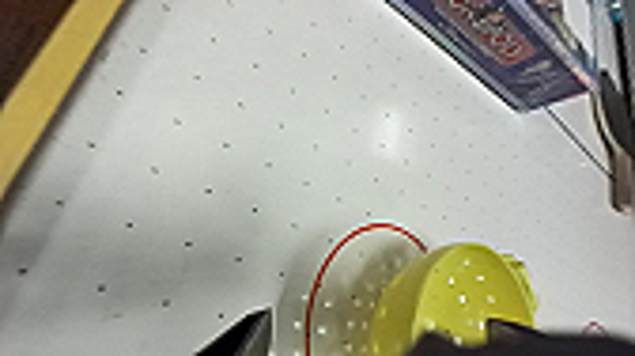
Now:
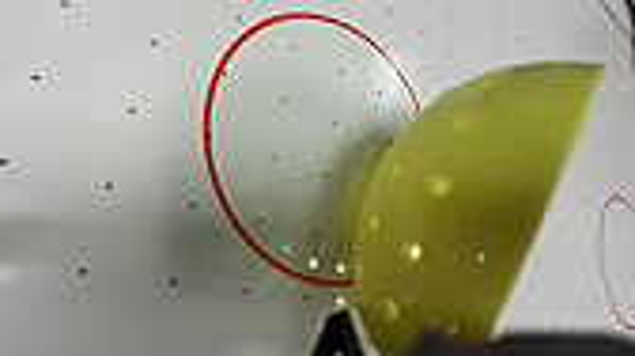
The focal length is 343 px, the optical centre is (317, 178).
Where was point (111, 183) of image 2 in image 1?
out of view
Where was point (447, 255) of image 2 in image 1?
out of view
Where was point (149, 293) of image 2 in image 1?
out of view
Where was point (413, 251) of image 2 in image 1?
out of view
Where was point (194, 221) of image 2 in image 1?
out of view
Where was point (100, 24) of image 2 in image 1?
[255, 268]
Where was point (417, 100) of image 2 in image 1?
hidden
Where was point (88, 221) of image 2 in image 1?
out of view
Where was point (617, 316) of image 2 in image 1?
out of view
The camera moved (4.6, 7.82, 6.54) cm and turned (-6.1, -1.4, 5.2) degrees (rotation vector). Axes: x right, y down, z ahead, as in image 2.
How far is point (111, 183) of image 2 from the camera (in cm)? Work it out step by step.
Same point in image 1: out of view, so can't triangulate
Estimated depth ≈ 10.6 cm
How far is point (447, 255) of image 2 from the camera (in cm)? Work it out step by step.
Same point in image 1: out of view, so can't triangulate
Estimated depth ≈ 10.7 cm
